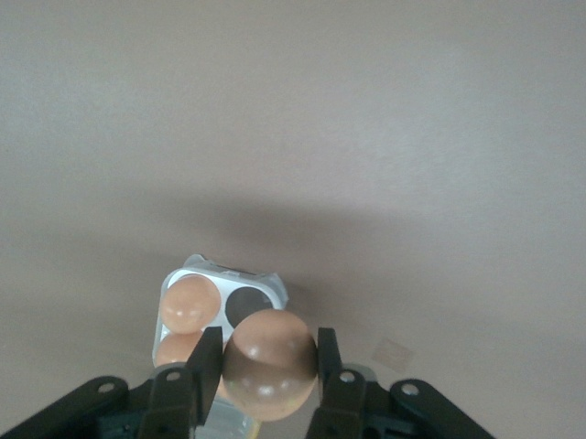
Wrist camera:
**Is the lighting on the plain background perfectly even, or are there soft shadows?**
There are soft shadows

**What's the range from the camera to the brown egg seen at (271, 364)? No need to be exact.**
14cm

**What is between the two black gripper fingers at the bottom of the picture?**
A brown egg

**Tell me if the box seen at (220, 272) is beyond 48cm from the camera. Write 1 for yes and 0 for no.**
0

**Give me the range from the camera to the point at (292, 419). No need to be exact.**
32cm

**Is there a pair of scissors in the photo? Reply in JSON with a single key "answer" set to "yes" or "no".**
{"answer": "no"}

